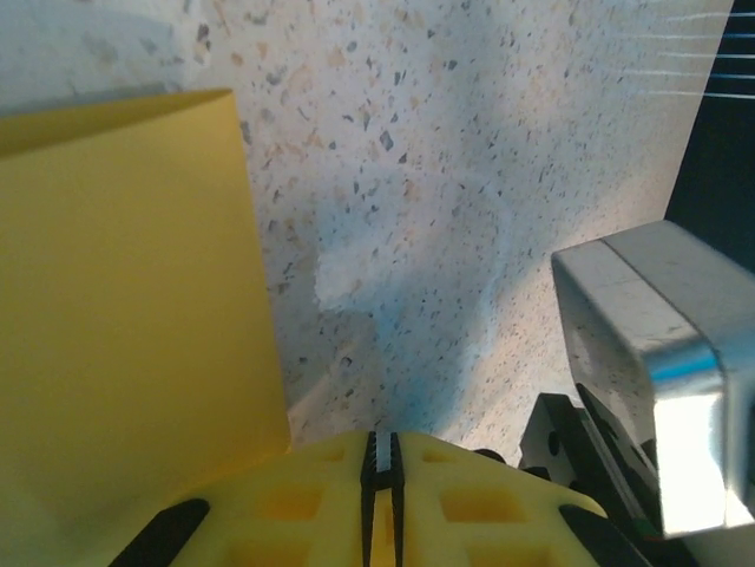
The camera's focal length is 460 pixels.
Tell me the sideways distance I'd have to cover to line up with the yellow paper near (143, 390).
34 mm to the left
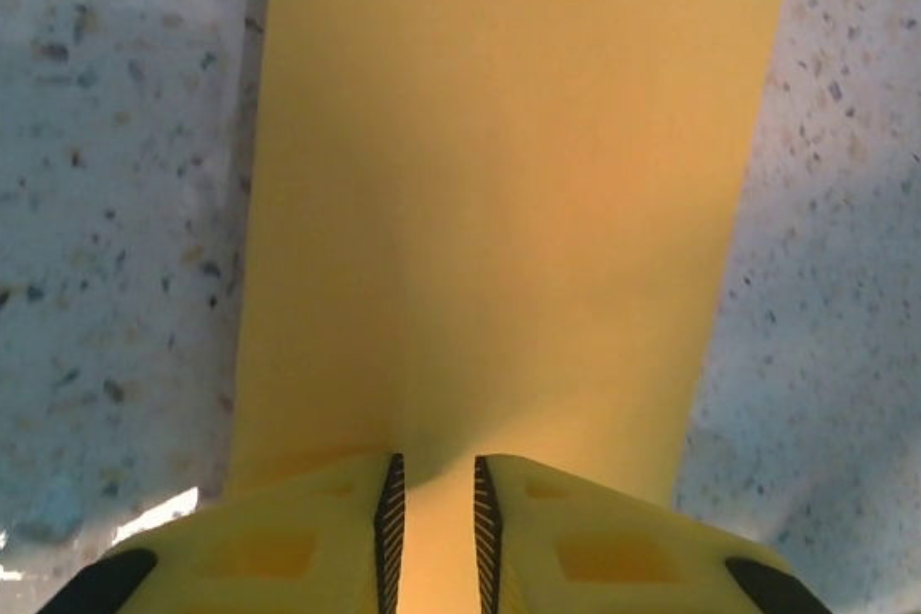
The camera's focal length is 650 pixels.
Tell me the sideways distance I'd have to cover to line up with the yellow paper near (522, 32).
13 mm to the right
